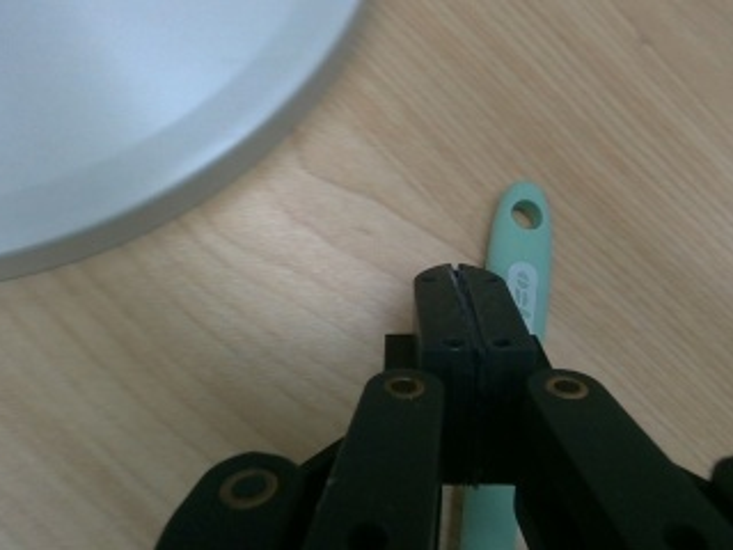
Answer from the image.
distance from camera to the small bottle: Can't see any small bottle.
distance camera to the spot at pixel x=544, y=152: 12.4 centimeters.
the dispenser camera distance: Not in frame.
